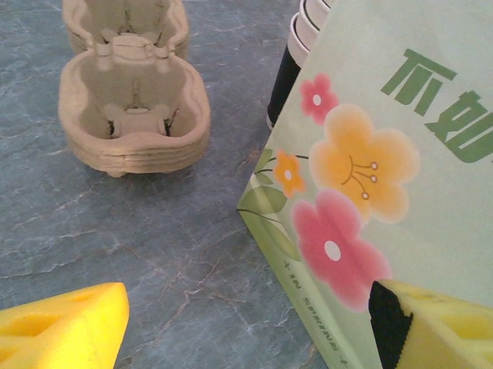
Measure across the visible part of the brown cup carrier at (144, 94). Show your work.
True size ≈ 10.5 cm
Opposite edges: (58, 102), (204, 89)
Size in pixels = √((204 − 58)² + (102 − 89)²) = 147 px
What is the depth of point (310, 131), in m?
0.16
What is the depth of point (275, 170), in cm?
19.9
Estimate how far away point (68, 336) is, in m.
0.07
